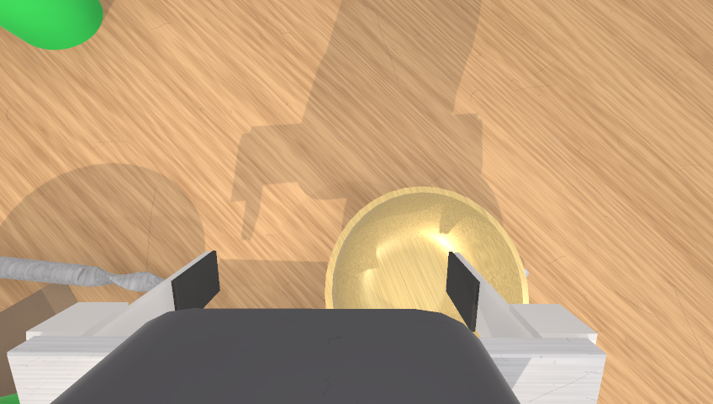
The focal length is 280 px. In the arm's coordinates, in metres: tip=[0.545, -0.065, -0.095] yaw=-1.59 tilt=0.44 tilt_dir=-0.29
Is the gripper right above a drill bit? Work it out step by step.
Drill bit: at (74, 274)
Spot straight below the gripper: (332, 271)
Offset right in the image ≈ -0.117 m
Offset up in the image ≈ -0.002 m
Image right, in the arm's axes = (cos(yaw), sin(yaw)) = (cos(-1.59), sin(-1.59)) = (-0.019, -1.000)
Image up, in the arm's axes = (-sin(yaw), cos(yaw)) = (1.000, -0.019)
Move = offset right × image right + offset up × image up = -0.117 × (-0.019, -1.000) + (-0.002) × (1.000, -0.019) = (0.000, 0.117) m
Target = tip + move = (0.545, -0.065) + (0.000, 0.117) = (0.545, 0.052) m
Length of the move = √(0.000² + 0.117²) = 0.117 m
Lined up (within 0.02 m)? 0.117 ≥ 0.02, so no
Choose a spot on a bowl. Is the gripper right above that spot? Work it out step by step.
Bowl: at (415, 253)
Spot straight below the gripper: (332, 271)
Offset right in the image ≈ 0.048 m
Offset up in the image ≈ 0.009 m
Image right, in the arm's axes = (cos(yaw), sin(yaw)) = (cos(-1.59), sin(-1.59)) = (-0.019, -1.000)
Image up, in the arm's axes = (-sin(yaw), cos(yaw)) = (1.000, -0.019)
Move = offset right × image right + offset up × image up = 0.048 × (-0.019, -1.000) + 0.009 × (1.000, -0.019) = (0.008, -0.048) m
Target = tip + move = (0.545, -0.065) + (0.008, -0.048) = (0.553, -0.113) m
Length of the move = √(0.008² + (-0.048)²) = 0.049 m
Lined up (within 0.02 m)? 0.049 ≥ 0.02, so no
